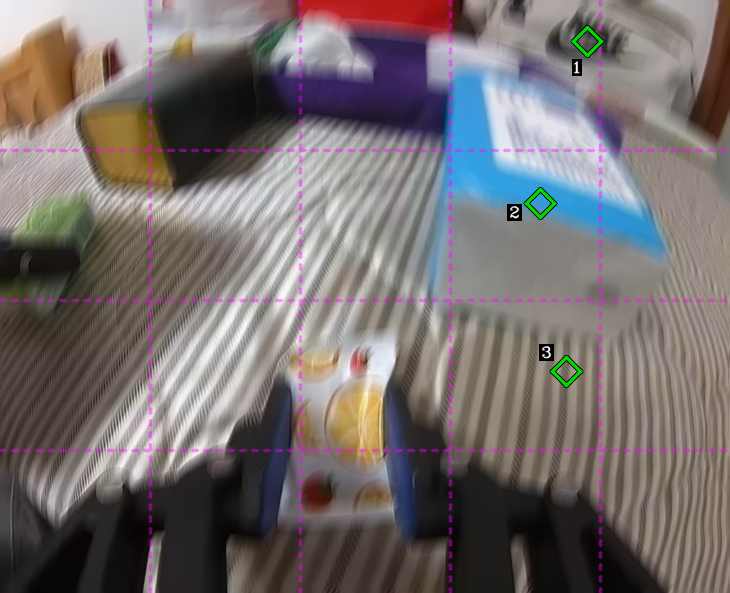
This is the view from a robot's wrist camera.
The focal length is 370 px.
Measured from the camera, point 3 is 135 millimeters away.
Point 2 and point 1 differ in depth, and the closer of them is point 2.
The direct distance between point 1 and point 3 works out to 445 millimeters.
